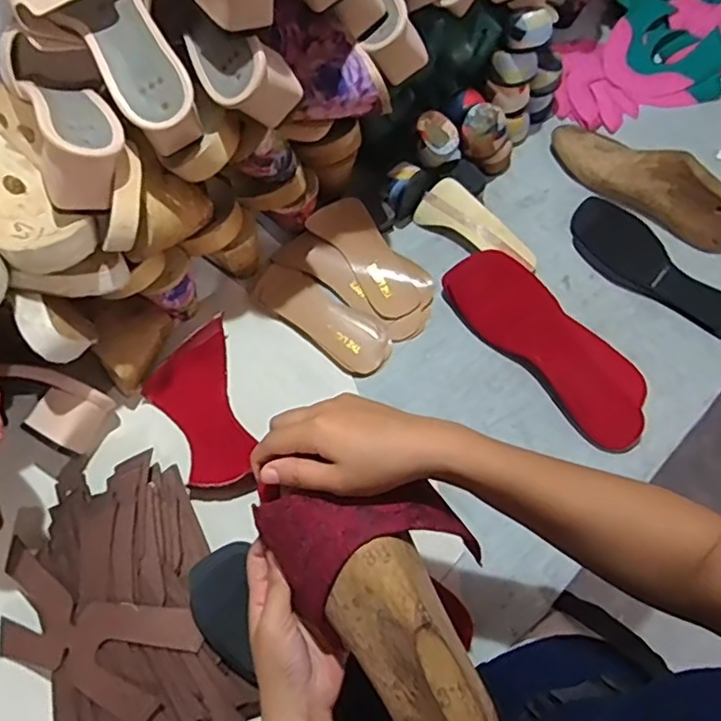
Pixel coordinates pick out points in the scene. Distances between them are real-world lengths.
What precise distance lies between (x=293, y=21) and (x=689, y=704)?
1.992 ft

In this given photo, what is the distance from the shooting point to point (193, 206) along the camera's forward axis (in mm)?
562

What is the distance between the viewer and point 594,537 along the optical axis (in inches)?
15.36

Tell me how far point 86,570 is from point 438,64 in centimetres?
67.1

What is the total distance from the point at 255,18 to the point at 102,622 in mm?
478

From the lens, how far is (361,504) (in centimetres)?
40.6

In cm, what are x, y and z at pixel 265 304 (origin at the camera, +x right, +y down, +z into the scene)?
(-10.3, -6.0, 66.5)

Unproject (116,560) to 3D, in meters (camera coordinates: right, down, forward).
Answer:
(-0.201, 0.164, 0.510)

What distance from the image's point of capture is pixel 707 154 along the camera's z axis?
0.800m

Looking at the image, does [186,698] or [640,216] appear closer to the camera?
[186,698]

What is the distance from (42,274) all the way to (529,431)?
0.467 metres

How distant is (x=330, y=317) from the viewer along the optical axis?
0.672 metres

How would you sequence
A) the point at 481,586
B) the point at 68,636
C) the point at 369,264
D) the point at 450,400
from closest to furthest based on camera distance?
the point at 68,636 → the point at 481,586 → the point at 450,400 → the point at 369,264

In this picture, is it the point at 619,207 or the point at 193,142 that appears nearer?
the point at 193,142

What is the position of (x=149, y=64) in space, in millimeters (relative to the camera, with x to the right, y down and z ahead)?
(-164, -230, 477)

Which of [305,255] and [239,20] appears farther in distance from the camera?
[305,255]

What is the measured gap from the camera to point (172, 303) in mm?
612

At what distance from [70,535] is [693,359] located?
642 millimetres

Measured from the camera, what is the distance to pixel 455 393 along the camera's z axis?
2.084 feet

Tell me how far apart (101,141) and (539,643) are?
51.4cm

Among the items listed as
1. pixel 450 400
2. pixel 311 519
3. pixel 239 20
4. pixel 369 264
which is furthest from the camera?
pixel 369 264

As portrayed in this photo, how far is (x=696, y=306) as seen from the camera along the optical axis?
2.261 feet

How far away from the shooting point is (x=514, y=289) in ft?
2.136
